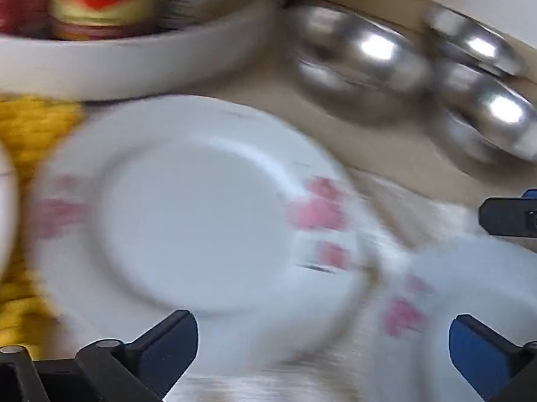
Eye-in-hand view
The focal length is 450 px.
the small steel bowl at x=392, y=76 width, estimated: 11cm
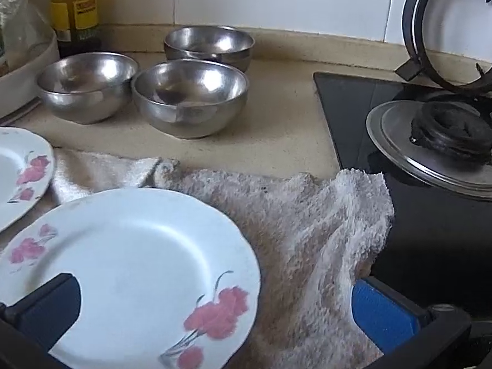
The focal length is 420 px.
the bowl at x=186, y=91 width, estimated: 10cm
